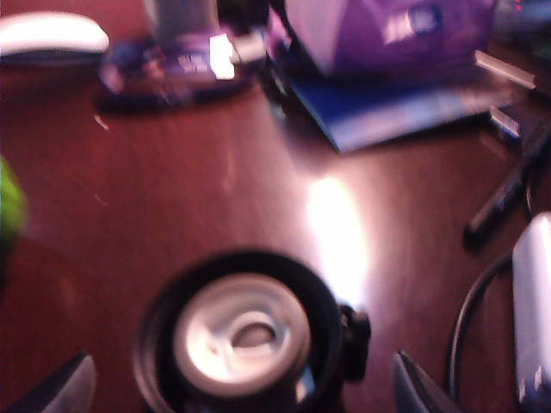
farther from camera: pixel (499, 190) than pixel (465, 299)?
a: No
b: Yes
b: Yes
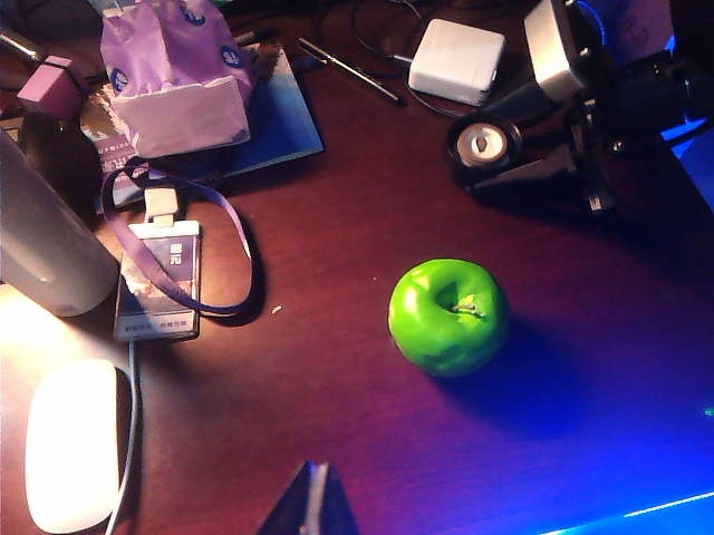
farther from camera: pixel (230, 134) than pixel (363, 84)?
a: No
b: Yes
a: No
